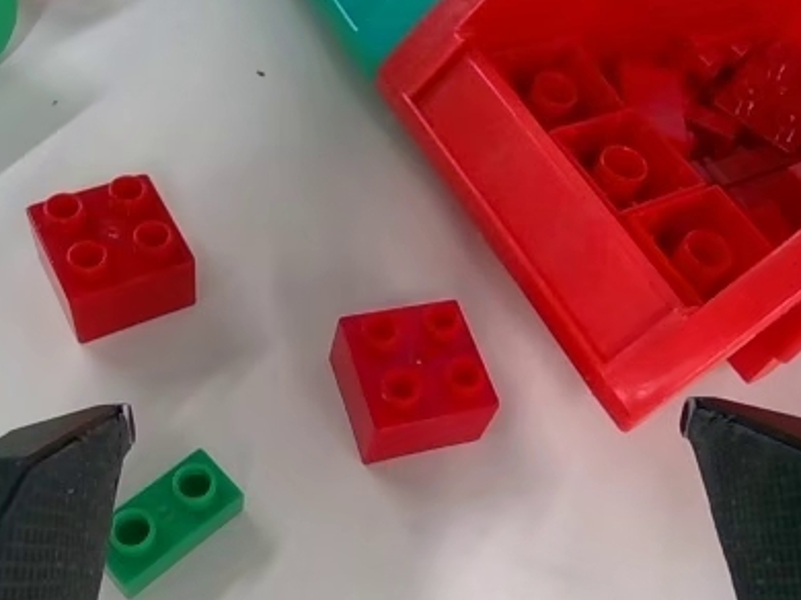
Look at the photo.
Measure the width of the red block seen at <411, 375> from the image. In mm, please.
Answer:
Around 35 millimeters
